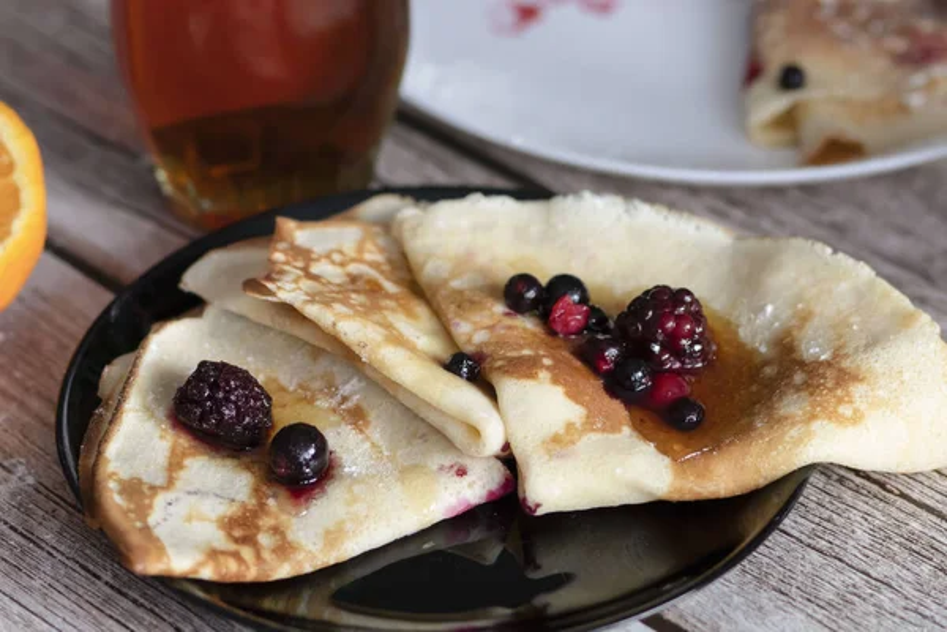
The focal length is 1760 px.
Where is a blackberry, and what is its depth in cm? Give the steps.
Pixel: (224, 405)
Edge pixels: (182, 384), (269, 428)
Apparent span = sqrt((269 - 182)**2 + (428 - 384)**2) = 97 px
True span ~ 2.5 cm
Depth = focal length * true span / apparent span = 1760 * 2.5 / 97 = 45.4 cm
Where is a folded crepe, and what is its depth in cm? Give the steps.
Pixel: (235, 492)
Edge pixels: (84, 454), (510, 476)
Apparent span = sqrt((510 - 84)**2 + (476 - 454)**2) = 427 px
True span ~ 11.1 cm
Depth = focal length * true span / apparent span = 1760 * 11.1 / 427 = 45.8 cm
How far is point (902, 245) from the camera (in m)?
0.629
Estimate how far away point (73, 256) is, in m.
0.598
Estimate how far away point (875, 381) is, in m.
0.470
